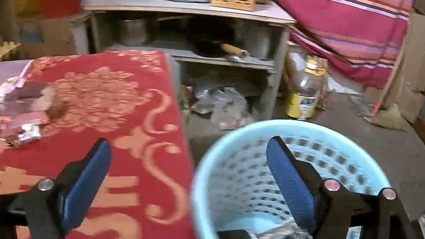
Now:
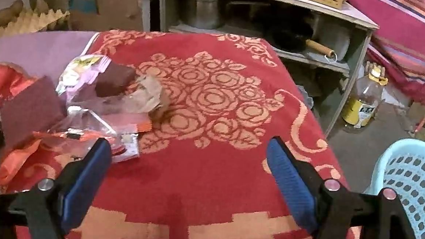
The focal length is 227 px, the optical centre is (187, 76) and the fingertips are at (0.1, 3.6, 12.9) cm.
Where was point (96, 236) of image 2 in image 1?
[8, 183]
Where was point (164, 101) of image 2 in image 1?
[57, 103]
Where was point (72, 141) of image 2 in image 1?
[0, 132]
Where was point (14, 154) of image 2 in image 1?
out of view
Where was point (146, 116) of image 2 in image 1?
[44, 113]
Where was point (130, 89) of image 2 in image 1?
[37, 97]
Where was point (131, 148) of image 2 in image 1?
[34, 134]
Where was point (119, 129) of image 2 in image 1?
[28, 122]
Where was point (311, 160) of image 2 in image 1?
[154, 138]
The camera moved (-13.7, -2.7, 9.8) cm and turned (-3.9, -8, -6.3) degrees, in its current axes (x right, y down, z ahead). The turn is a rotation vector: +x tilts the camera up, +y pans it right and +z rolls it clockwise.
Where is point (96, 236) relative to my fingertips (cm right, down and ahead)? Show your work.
Match in image 1: (8, 183)
Lens distortion: significant, but it mostly cancels in the depth
Corrected for the turn = (8, 183) rotated by (3.9, 8, 6.3) degrees = (50, 140)
Disparity in y = 140 − 236 = -96 px
Pixels from centre = 140 − 76 = 64 px
Depth = (focal length × move down − pixels from centre × move ahead) / disparity = (227 × (-2.7) − 64 × 9.8) / (-96) = (-612.9 − 627.2) / (-96) = -1240.1 / (-96) = 12.9 cm
Right of the camera ≈ -6.9 cm
Down from the camera ≈ 12.1 cm
From the fingertips = (right, down, depth) − fingertips = (-6.9, 12.1, 12.9) − (0.1, 3.6, 12.9) = (-7.0, 8.5, 0.0) cm
Between the fingers? no
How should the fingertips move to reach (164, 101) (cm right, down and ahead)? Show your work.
Match in image 1: (57, 103)
Lens distortion: too large to triangulate
Estimated depth ≈ 24.1 cm
Right of the camera = (x − centre x) × depth / focal length = (164 − 187) × 24.1 / 227 = -2.4 cm
Down from the camera = (y − centre y) × depth / focal length = (101 − 76) × 24.1 / 227 = 2.7 cm
From the fingertips = (right, down, depth) − fingertips = (-2.4, 2.7, 24.1) − (0.1, 3.6, 12.9) = (-2.5, -0.9, 11.2) cm
Between the fingers? no
